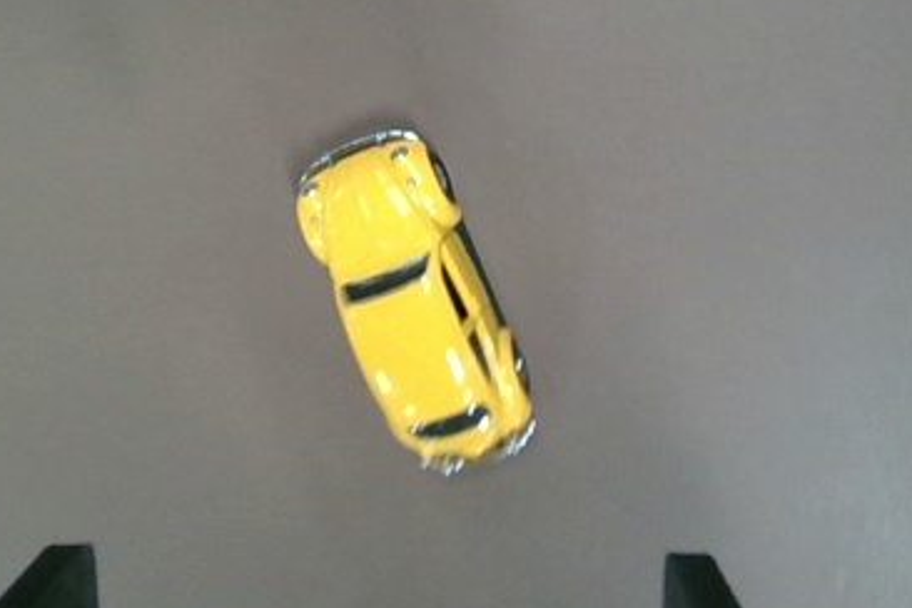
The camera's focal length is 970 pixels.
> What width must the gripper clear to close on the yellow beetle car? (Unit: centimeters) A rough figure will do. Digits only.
5
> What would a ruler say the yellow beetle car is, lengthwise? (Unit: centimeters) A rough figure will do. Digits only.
11
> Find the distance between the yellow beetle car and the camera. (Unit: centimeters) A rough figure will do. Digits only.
29
